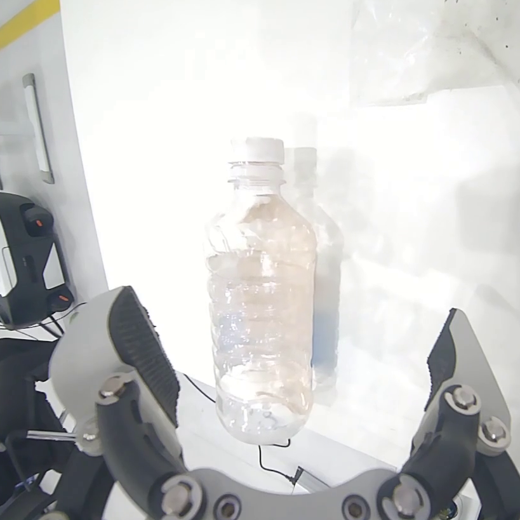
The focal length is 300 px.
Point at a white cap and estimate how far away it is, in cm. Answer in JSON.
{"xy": [251, 150], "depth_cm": 14.6}
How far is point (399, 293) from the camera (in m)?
0.176
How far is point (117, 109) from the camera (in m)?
0.241
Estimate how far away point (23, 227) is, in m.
1.386
